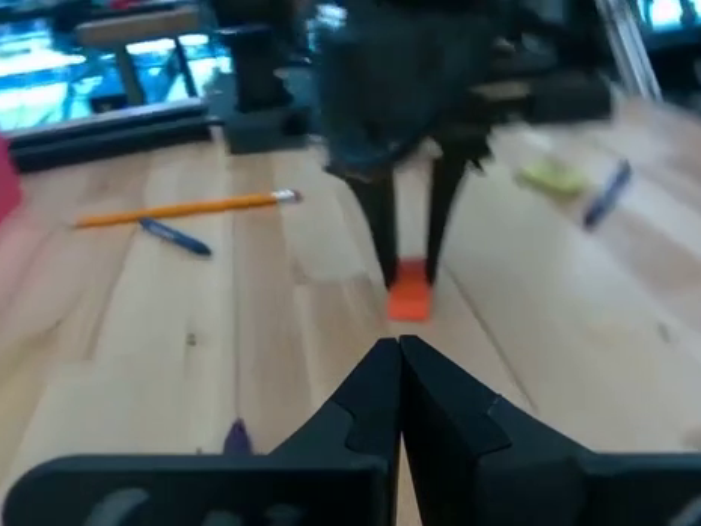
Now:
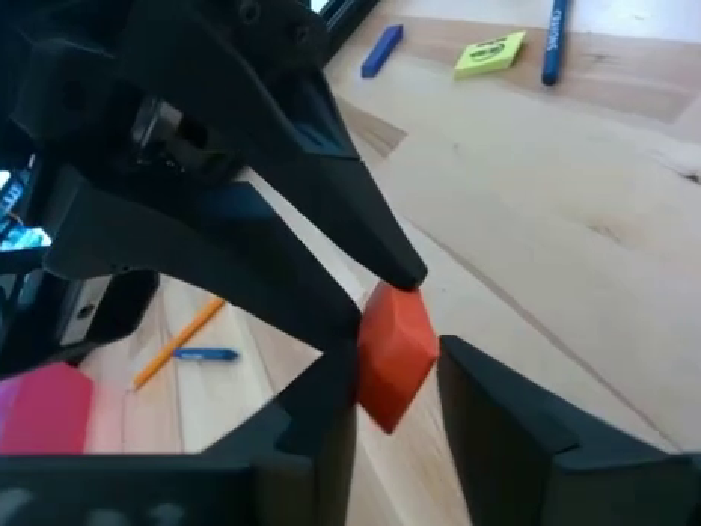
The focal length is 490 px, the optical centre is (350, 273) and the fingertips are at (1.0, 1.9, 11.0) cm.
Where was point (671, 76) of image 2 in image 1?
[674, 265]
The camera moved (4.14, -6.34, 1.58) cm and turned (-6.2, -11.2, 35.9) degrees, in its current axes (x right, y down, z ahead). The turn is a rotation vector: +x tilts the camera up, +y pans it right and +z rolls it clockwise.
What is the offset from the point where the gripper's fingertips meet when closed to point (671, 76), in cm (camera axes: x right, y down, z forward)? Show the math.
In image 1: (674, 265)
Lens distortion: small
Without the rotation = (674, 265) rotated by (6.2, 11.2, -35.9) degrees = (740, -50)
Disparity in y = -50 - 76 = -126 px
Pixels from centre = -50 - 273 = -323 px
Depth = (focal length * move down - pixels from centre * move ahead) / disparity = (490 * (-6.34) - (-323) * 1.58) / (-126) = (-3106.6 - (-510.34)) / (-126) = -2596.26 / (-126) = 20.6 cm
Right of the camera ~ 13.7 cm
Down from the camera ~ -8.4 cm
Offset = (right, down, depth) - fingertips = (13.7, -8.4, 20.6) - (1.0, 1.9, 11.0) = (12.7, -10.3, 9.6) cm
Would the fingertips close on that exact spot? no
